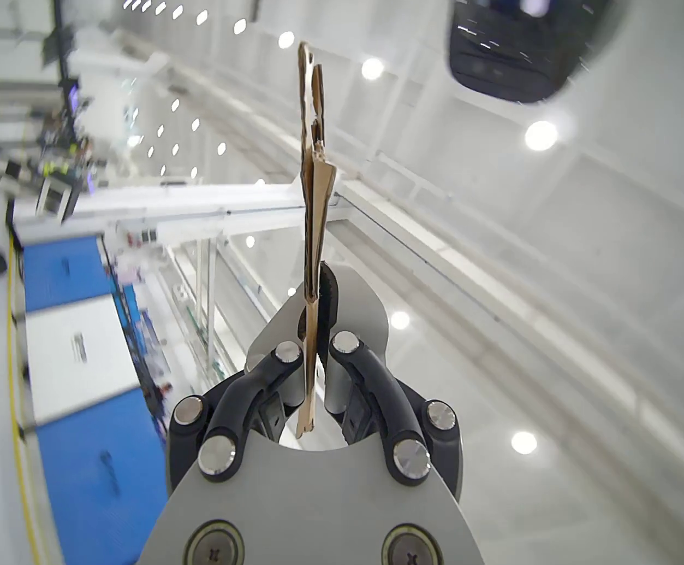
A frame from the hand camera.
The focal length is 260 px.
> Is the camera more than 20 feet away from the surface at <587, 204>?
no
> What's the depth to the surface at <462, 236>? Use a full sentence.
The estimated depth of the surface at <462, 236> from the camera is 11 feet.
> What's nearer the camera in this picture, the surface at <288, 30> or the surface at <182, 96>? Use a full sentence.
Between the surface at <182, 96> and the surface at <288, 30>, the nearer to the camera turns out to be the surface at <288, 30>.
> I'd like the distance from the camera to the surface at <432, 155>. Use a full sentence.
The camera sees the surface at <432, 155> at a depth of 11 feet.
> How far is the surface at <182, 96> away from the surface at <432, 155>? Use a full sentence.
The vector from the surface at <182, 96> to the surface at <432, 155> has a length of 18 feet.
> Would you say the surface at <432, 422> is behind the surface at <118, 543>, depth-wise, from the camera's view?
no
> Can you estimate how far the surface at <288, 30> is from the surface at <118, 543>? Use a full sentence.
A straight line from the surface at <118, 543> to the surface at <288, 30> would be 21 feet long.
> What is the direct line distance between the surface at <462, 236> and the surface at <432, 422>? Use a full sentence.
Measured in 3D, the distance from the surface at <462, 236> to the surface at <432, 422> is 12 feet.
